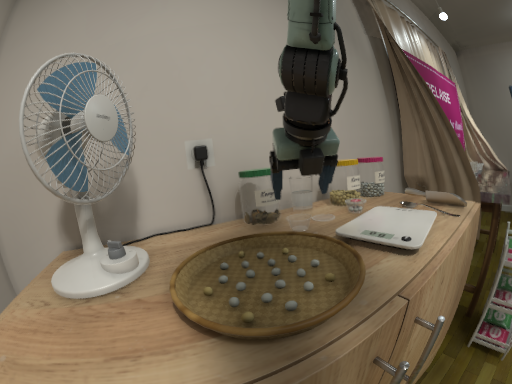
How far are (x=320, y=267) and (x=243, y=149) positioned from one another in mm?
434

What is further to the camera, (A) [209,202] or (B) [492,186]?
(B) [492,186]

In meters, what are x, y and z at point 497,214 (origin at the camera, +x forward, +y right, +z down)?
(0.578, 1.182, 0.110)

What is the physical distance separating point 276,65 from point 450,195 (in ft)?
2.213

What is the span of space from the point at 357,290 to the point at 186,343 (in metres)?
0.176

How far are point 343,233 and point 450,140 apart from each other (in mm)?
871

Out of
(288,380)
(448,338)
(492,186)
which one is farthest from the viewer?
(492,186)

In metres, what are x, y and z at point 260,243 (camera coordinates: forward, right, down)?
(0.391, 0.008, 0.095)

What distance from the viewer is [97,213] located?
1.546 feet

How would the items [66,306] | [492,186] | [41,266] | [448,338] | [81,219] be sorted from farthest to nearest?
[492,186], [448,338], [41,266], [81,219], [66,306]

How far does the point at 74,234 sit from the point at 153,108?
0.414 meters

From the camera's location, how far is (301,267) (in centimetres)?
29.6

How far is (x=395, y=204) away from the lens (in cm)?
55.2

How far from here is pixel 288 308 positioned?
0.657 feet

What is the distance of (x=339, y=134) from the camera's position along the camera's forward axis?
785 mm

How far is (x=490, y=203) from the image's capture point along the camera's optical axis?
0.620 meters

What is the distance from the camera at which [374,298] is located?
198mm

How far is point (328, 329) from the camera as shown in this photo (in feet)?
0.557

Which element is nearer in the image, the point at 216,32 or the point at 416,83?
the point at 216,32

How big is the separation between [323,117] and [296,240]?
21.8cm

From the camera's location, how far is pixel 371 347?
6.15 inches

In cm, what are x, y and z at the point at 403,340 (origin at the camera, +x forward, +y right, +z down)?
(20.1, 20.4, 20.6)

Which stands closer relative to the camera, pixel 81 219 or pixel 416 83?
pixel 81 219
